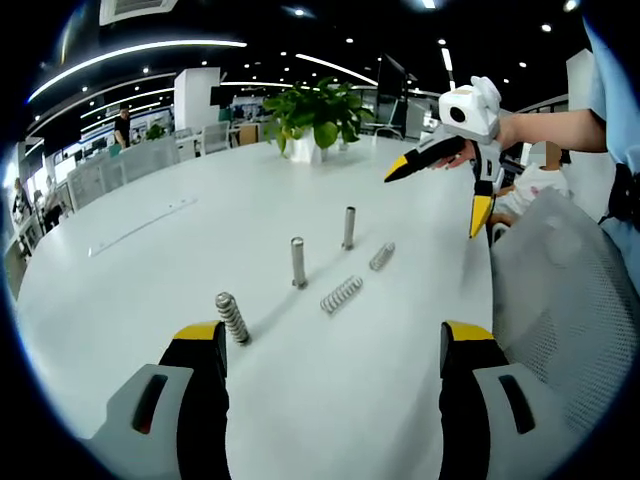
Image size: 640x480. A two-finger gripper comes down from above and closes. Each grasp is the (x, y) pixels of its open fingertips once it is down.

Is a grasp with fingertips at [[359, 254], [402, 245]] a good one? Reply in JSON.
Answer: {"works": false, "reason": "blocked"}

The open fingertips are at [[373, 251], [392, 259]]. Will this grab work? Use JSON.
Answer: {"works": true}

